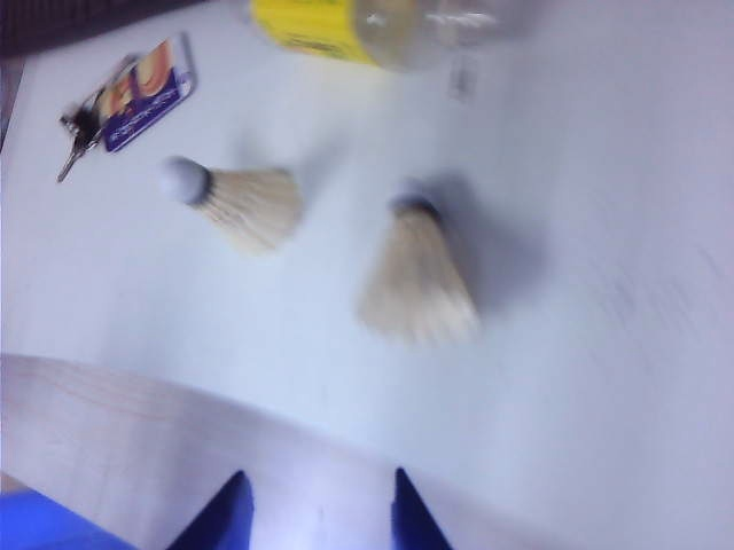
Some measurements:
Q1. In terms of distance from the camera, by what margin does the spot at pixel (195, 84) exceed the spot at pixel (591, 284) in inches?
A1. 7.5

